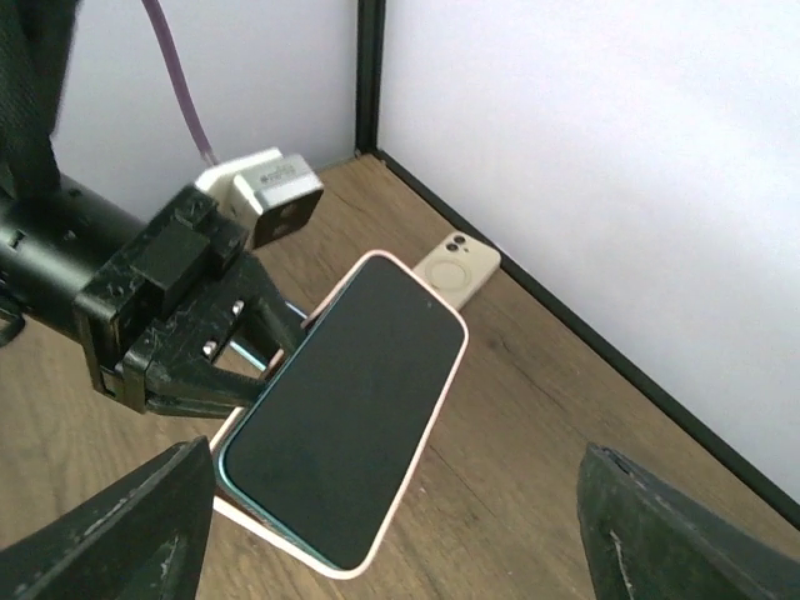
<question>Looking at the image, how far left or right of the fingertips is the phone case at 256,521? Use centimeters. A rough figure will do.</question>
<answer>left: 5 centimeters</answer>
<question>how far ahead of the gripper tips is the phone case at 256,521 along its axis
Use centimeters. A rough figure will do.</question>
<answer>~5 centimeters</answer>
<question>Does the hand have to go higher or lower in its camera image to point at the phone case at 256,521?</question>
<answer>down</answer>
